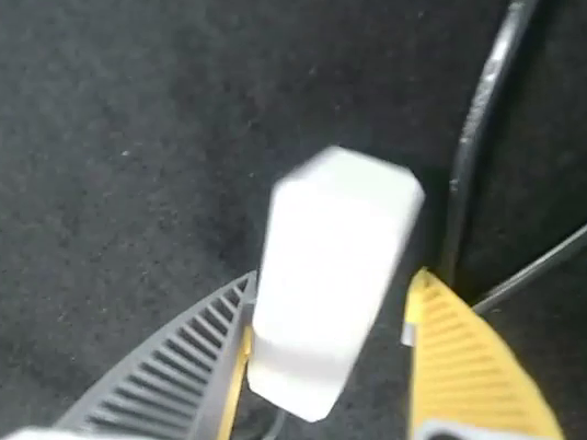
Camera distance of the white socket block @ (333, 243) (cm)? 8.9 cm
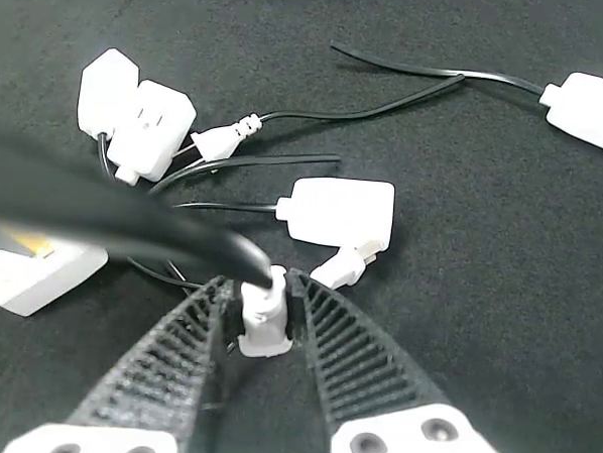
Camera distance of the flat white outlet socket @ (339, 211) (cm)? 21.1 cm
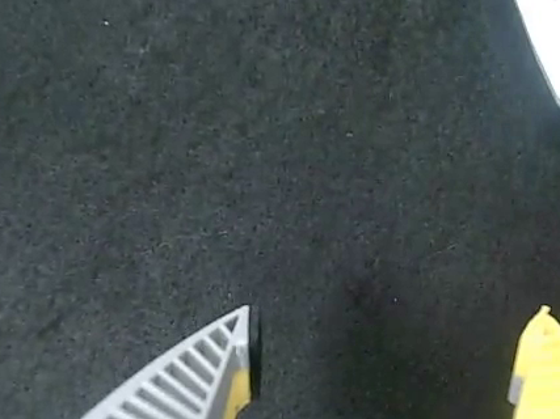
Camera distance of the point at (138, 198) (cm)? 16.5 cm
